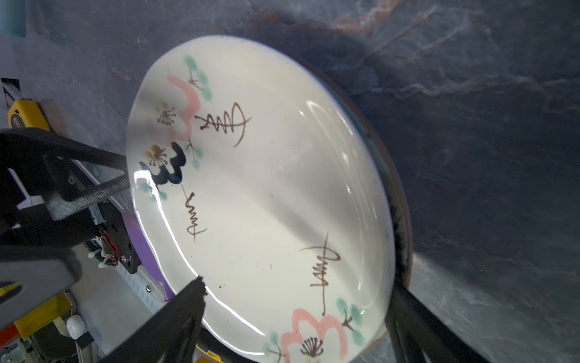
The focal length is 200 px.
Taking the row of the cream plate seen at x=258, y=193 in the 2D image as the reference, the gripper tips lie below it.
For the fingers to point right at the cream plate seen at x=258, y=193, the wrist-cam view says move up.
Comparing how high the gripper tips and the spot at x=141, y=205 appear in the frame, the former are lower.
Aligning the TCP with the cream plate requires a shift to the left.
